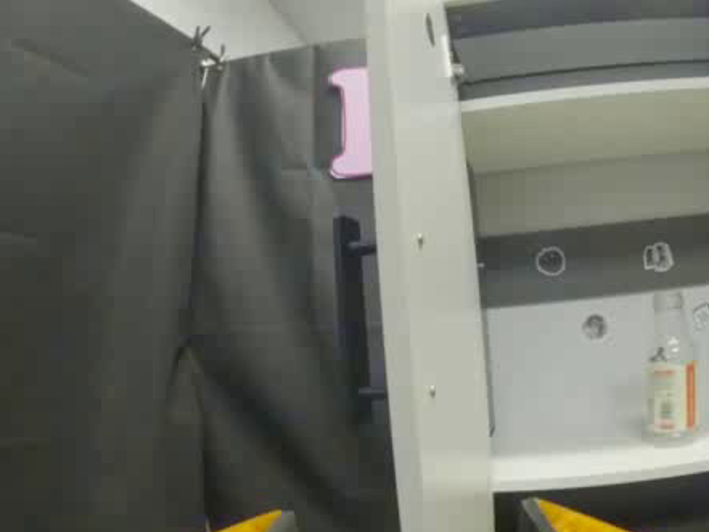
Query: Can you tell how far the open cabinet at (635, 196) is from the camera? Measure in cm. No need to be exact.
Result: 72cm
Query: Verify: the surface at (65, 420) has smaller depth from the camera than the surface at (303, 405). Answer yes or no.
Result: yes
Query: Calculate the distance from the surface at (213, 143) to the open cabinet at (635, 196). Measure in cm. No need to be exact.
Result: 101cm
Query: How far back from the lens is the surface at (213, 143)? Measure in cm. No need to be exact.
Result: 127cm
